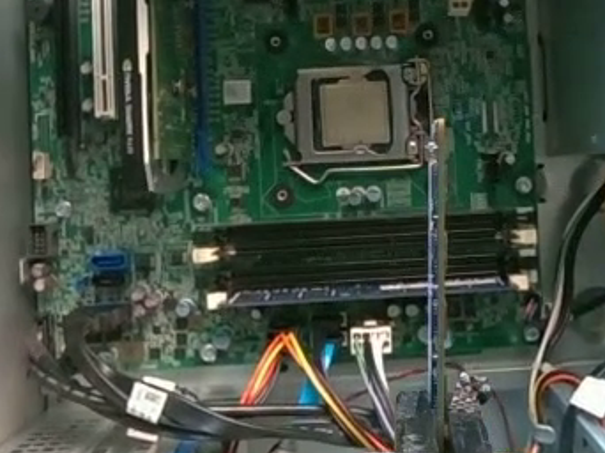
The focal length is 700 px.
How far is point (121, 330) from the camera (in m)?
0.329
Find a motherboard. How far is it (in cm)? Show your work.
Position in the image: (252, 46)
Edges: (32, 104), (529, 104)
Size in pixels = 529 - 32 = 497 px
Actual size ~ 24.1 cm
Distance from the camera = focal length * actual size / size in pixels = 700 * 24.1 / 497 = 33.9 cm
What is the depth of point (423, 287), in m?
0.318
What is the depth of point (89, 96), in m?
0.330
